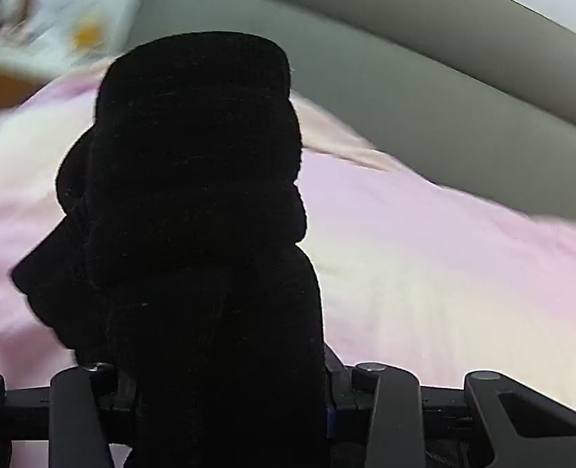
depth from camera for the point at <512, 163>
The z-distance from the camera to the point at <512, 163> is 113cm.

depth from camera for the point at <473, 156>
The z-distance from the camera to the point at <473, 156> is 114cm.

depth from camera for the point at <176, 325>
The z-distance from the camera to the point at <176, 325> is 9cm.

